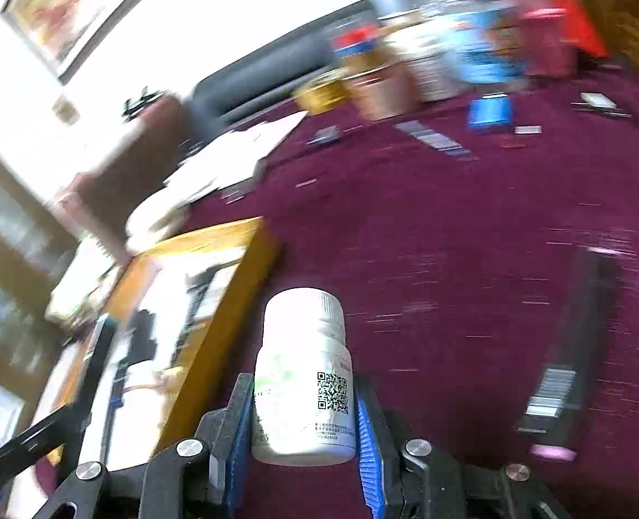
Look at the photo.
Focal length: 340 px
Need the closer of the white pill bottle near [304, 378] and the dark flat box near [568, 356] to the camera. white pill bottle
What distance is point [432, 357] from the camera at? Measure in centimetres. 20.2
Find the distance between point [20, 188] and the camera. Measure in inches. 87.8
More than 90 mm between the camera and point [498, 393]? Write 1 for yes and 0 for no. 1
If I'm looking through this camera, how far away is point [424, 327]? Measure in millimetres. 220
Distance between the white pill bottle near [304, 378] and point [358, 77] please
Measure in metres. 0.426
